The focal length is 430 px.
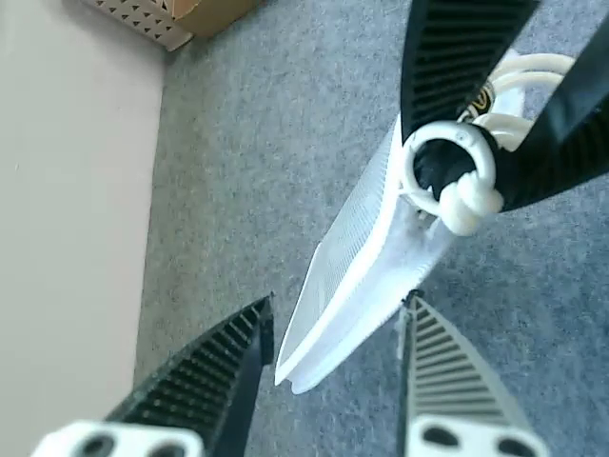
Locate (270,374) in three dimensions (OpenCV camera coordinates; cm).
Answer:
(-2.9, 12.6, 37.3)

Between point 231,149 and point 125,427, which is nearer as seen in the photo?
point 125,427

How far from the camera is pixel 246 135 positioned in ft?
1.36

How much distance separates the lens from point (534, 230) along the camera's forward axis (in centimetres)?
24.9

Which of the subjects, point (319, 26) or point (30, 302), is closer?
point (319, 26)

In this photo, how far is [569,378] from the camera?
0.763ft

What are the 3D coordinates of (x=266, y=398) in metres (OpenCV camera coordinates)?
(-0.032, 0.147, 0.374)

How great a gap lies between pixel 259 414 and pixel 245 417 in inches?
12.12

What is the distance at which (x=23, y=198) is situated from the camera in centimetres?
46.2

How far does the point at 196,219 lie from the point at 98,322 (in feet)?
0.57

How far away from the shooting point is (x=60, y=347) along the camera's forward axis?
1.522 ft

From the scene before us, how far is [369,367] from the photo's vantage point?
310 mm

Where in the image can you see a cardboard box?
[185, 14]

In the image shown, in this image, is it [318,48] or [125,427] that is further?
[318,48]

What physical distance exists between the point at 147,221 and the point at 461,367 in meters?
0.54

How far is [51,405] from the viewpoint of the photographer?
0.45 meters

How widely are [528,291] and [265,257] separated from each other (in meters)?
0.22

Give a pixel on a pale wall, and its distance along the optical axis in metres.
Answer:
(68, 190), 0.499 metres

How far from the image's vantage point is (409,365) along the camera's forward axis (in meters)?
0.09
